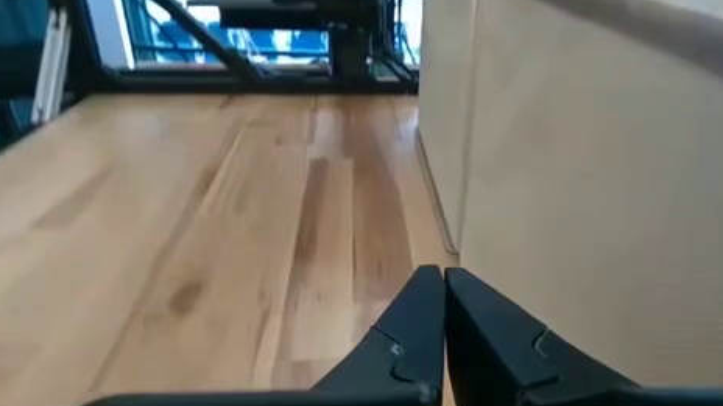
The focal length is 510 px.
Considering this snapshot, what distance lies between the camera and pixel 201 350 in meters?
0.298

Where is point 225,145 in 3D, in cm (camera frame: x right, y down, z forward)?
(-14.7, -6.3, 56.3)

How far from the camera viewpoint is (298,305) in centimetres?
33.0

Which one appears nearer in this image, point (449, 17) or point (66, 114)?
point (449, 17)

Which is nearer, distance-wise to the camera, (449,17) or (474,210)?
(474,210)

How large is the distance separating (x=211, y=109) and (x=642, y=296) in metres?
0.621

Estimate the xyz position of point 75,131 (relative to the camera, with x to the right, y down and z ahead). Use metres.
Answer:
(-0.323, -0.082, 0.599)

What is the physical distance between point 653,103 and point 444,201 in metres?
0.296

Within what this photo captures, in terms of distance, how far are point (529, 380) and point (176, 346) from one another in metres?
0.280

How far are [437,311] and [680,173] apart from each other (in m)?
0.070

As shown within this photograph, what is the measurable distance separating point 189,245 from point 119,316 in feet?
0.265

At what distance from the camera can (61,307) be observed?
0.333 m

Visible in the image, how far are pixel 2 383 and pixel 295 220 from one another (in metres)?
0.212

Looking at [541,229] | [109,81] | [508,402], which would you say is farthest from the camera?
[109,81]

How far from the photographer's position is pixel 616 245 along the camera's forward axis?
0.453 feet

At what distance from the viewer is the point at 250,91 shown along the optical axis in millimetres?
719

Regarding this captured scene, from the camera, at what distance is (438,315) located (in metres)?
0.079

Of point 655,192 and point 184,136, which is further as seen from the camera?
point 184,136

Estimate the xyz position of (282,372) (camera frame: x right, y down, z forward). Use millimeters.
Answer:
(-43, 93, 283)

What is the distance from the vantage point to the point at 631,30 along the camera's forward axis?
0.122m

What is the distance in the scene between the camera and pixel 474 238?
0.309 m

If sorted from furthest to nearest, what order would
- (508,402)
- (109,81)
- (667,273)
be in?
1. (109,81)
2. (667,273)
3. (508,402)

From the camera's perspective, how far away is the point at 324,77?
73.6 centimetres
